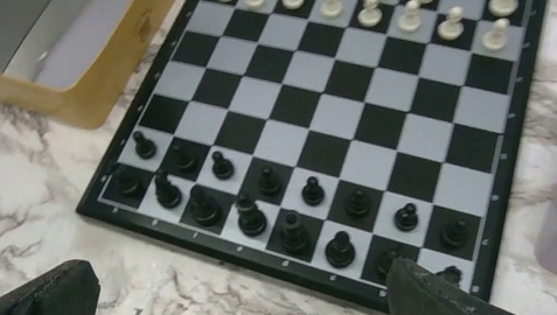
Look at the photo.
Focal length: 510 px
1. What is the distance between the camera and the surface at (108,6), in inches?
18.5
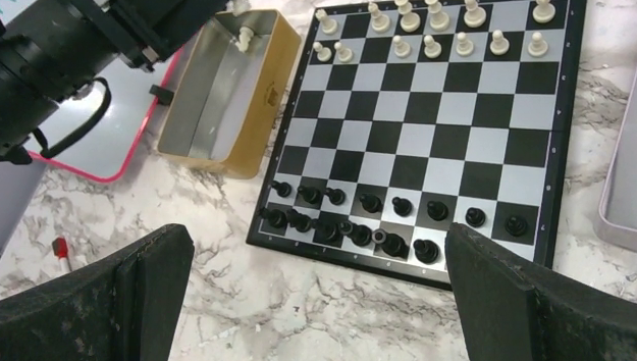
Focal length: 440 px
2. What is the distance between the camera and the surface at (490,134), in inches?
14.7
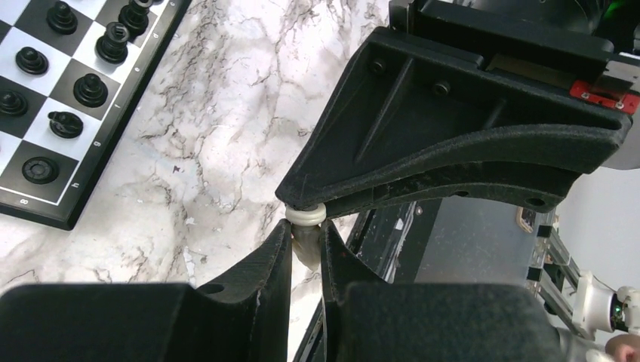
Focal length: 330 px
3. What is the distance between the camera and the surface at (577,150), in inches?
4.3
